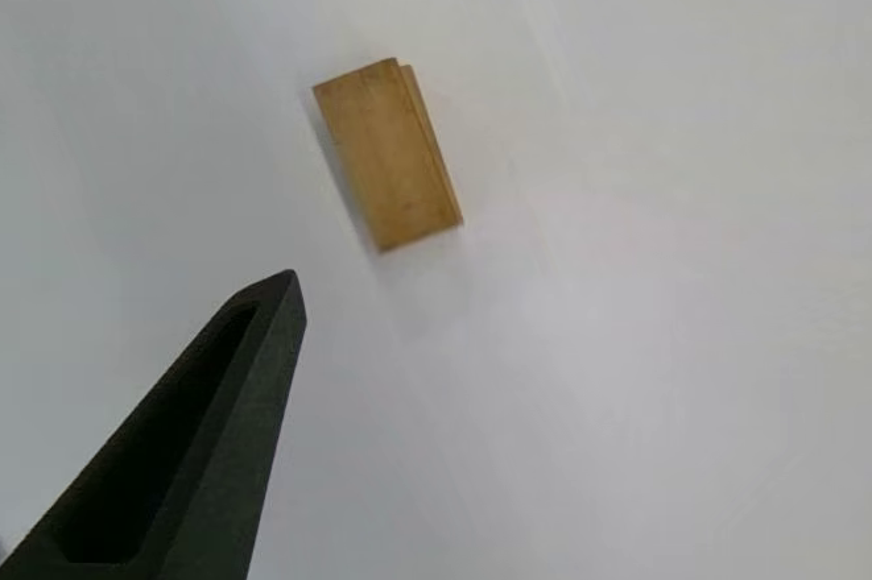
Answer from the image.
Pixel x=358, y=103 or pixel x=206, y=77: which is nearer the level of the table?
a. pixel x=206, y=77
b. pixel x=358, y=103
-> a
